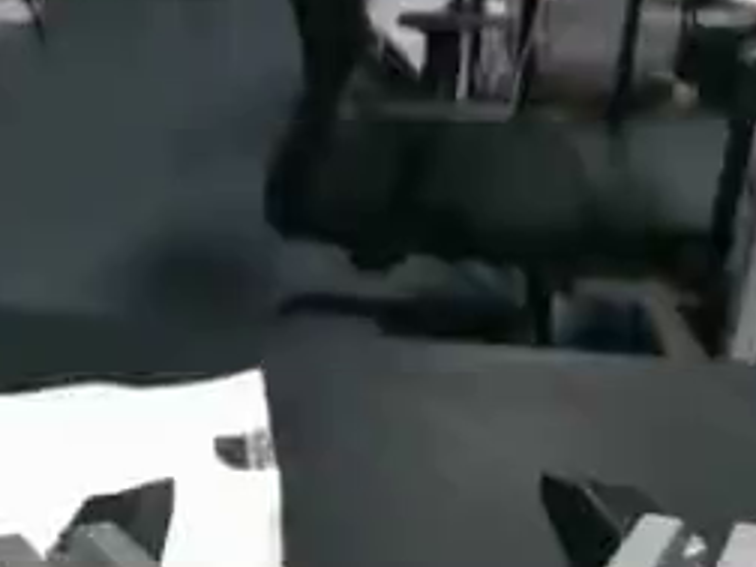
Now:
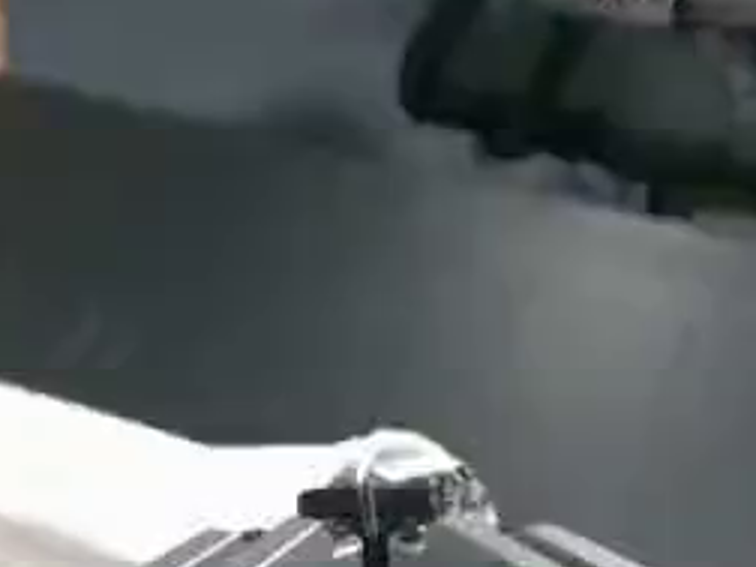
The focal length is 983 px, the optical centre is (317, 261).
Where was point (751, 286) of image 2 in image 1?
[602, 400]
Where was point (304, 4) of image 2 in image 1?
[171, 134]
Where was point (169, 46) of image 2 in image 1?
[40, 195]
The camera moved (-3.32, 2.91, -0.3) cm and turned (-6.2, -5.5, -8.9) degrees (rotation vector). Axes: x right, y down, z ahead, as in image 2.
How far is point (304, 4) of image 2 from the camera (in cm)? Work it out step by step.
In image 1: (171, 134)
Lens distortion: small
Without the rotation = (171, 134) rotated by (6.2, 5.5, 8.9) degrees = (294, 12)
Shift in x = 294 − 304 = -10 px
Pixels from centre = 294 − 317 = -23 px
Depth = (focal length × move right − pixels from centre × move ahead) ÷ shift = (983 × (-3.32) − (-23) × (-0.3)) ÷ (-10) = (-3263.56 − 6.9) ÷ (-10) = -3270.46 ÷ (-10) = 327.0 cm
